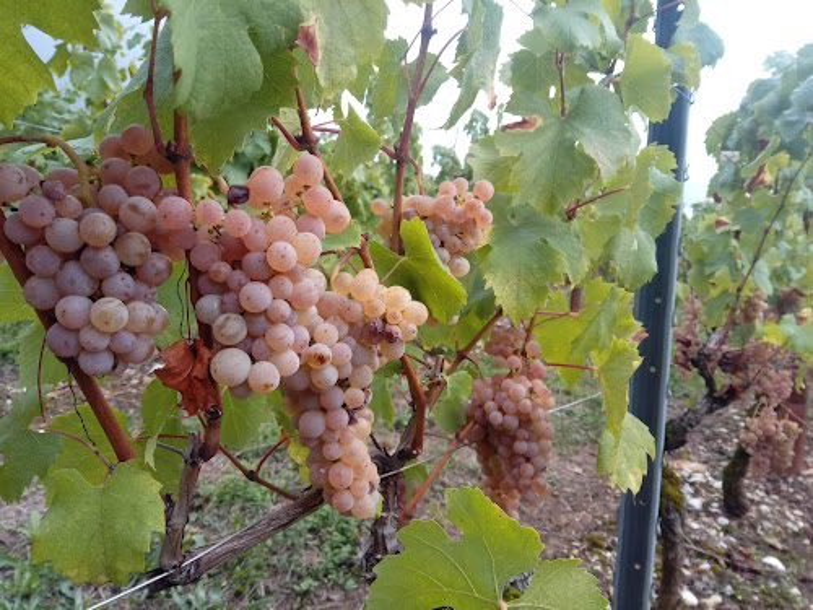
Measured from the camera, the yellowing leaf seen at x=99, y=524 is 42.2cm away.
The grape cluster seen at x=348, y=383 has a depth from the camera of 46.0cm.
The distance separating the grape cluster seen at x=348, y=383 and the bunch of white grapes seen at x=267, y=275 is roughly 9.5cm.
Given the bunch of white grapes seen at x=267, y=275 and the point at x=571, y=140, the farther one from the lens is the point at x=571, y=140.
The distance from the camera to the point at x=95, y=235 comes out to 36.0cm.
